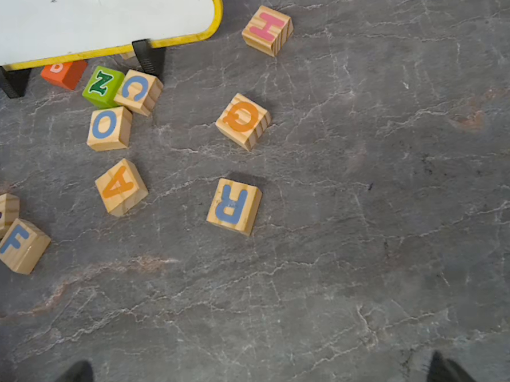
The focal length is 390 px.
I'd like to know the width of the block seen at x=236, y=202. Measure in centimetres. 3.2 cm
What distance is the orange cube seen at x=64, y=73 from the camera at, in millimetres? 348 mm
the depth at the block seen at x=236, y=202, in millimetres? 263 mm
